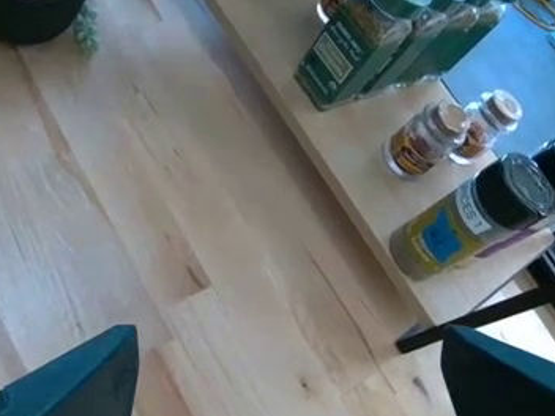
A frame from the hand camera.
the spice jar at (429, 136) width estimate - 0.040m.
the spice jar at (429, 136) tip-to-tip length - 0.067m.
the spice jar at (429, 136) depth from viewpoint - 0.383m.
